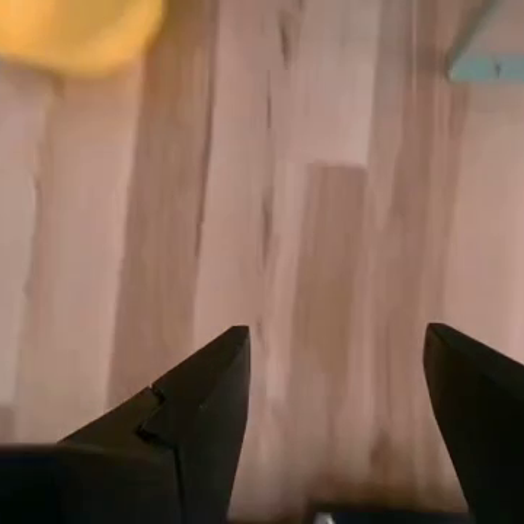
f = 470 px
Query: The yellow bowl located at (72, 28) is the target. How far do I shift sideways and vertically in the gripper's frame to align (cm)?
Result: Left by 13.9 cm, up by 8.7 cm
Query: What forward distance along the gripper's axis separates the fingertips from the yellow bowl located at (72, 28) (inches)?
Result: 7.9 in
